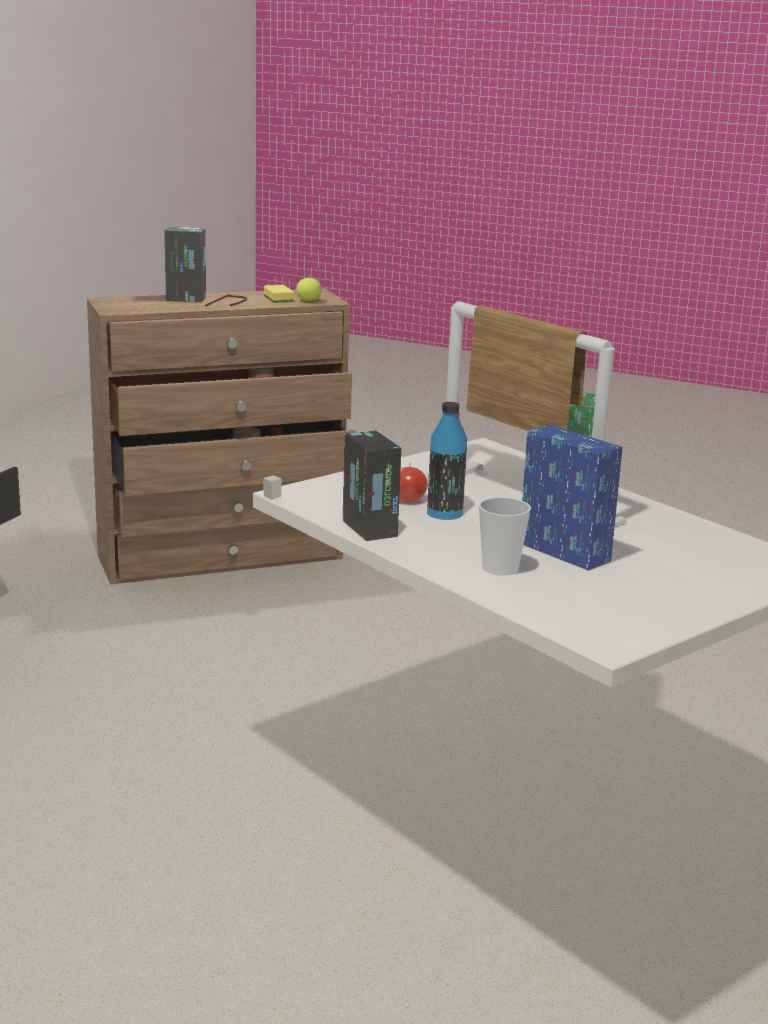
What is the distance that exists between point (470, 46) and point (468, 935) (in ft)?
14.148

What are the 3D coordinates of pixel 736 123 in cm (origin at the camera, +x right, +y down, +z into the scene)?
(137.9, -152.0, 540.5)

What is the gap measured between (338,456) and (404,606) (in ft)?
1.406

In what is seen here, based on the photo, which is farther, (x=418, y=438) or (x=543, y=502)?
(x=418, y=438)

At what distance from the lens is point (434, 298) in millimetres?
6173

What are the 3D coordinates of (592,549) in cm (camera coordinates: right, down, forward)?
(33.7, 6.1, 223.5)

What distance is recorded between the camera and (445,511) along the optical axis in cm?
243.2

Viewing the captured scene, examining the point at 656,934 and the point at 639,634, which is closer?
the point at 639,634

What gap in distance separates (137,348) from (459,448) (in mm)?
1340

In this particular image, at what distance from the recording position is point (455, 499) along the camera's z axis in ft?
7.965

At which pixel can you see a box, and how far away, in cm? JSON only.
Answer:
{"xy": [571, 495], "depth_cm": 223.5}

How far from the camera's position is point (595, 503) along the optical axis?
220.4cm

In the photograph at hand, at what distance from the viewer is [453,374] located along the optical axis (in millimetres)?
2573

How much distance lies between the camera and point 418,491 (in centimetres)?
248.5

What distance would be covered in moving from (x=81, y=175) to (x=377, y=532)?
3326 millimetres

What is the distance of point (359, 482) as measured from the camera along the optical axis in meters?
2.324

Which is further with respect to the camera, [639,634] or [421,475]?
[421,475]

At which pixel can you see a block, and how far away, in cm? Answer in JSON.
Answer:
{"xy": [272, 487], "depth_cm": 249.5}

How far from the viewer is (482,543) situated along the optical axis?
7.263 feet
